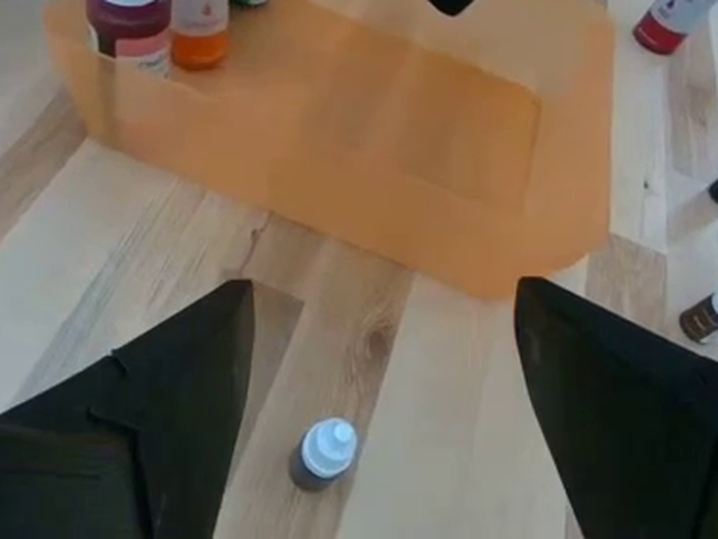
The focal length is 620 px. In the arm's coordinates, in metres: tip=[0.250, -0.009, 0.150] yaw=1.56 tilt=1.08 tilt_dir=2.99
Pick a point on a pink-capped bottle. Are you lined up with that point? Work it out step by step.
Pink-capped bottle: pixel (128, 6)
Spot straight below the gripper: (252, 524)
Offset right in the image: about -0.079 m
Offset up in the image: about 0.163 m
Image right, in the arm's axes = (cos(yaw), sin(yaw)) = (cos(1.56), sin(1.56)) = (0.011, 1.000)
Image up, in the arm's axes = (-sin(yaw), cos(yaw)) = (-1.000, 0.011)
Move = offset right * image right + offset up * image up = -0.079 * (0.011, 1.000) + 0.163 * (-1.000, 0.011) = (-0.164, -0.077) m
New position = tip + move = (0.250, -0.009) + (-0.164, -0.077) = (0.086, -0.086) m
Length of the move = sqrt((-0.164)^2 + (-0.077)^2) = 0.181 m
Lined up (within 0.02 m)? 0.181 >= 0.02, so no
